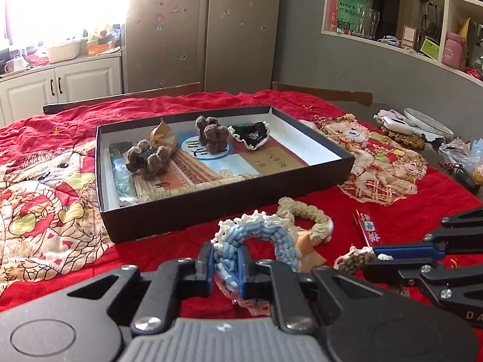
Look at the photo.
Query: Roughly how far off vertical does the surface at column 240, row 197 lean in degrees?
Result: ~1°.
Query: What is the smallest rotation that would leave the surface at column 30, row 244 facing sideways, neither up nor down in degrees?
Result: ~90°.
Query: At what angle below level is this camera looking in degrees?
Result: ~34°.
